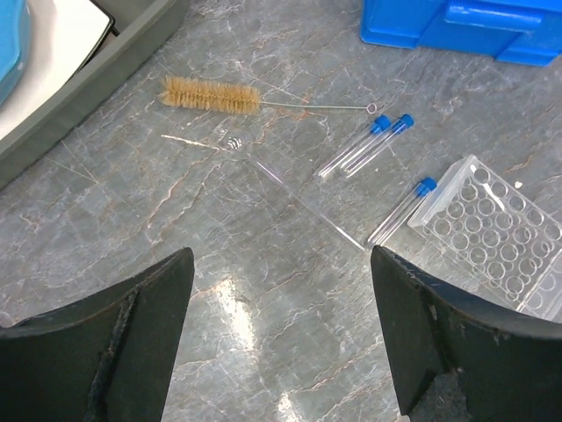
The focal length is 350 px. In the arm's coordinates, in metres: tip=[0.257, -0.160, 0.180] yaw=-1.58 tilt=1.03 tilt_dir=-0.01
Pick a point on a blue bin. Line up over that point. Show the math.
Blue bin: at (514, 31)
Spot straight below the gripper: (286, 260)
Offset right in the picture ≈ 0.189 m
Offset up in the picture ≈ 0.184 m
Picture right, in the arm's axes = (cos(yaw), sin(yaw)) = (cos(-1.58), sin(-1.58)) = (-0.009, -1.000)
Picture up, in the arm's axes = (-sin(yaw), cos(yaw)) = (1.000, -0.009)
Move = offset right · picture right + offset up · picture up = 0.189 · (-0.009, -1.000) + 0.184 · (1.000, -0.009) = (0.182, -0.191) m
New position = tip + move = (0.257, -0.160) + (0.182, -0.191) = (0.439, -0.351) m
Length of the move = √(0.182² + (-0.191)²) = 0.264 m
Already lined up (within 0.02 m)? 0.264 ≥ 0.02, so no
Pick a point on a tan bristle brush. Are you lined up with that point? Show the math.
Tan bristle brush: at (186, 92)
Spot straight below the gripper: (286, 260)
Offset right in the picture ≈ -0.089 m
Offset up in the picture ≈ 0.151 m
Picture right, in the arm's axes = (cos(yaw), sin(yaw)) = (cos(-1.58), sin(-1.58)) = (-0.009, -1.000)
Picture up, in the arm's axes = (-sin(yaw), cos(yaw)) = (1.000, -0.009)
Move = offset right · picture right + offset up · picture up = -0.089 · (-0.009, -1.000) + 0.151 · (1.000, -0.009) = (0.152, 0.088) m
New position = tip + move = (0.257, -0.160) + (0.152, 0.088) = (0.409, -0.072) m
Length of the move = √(0.152² + 0.088²) = 0.176 m
Lined up (within 0.02 m)? 0.176 ≥ 0.02, so no
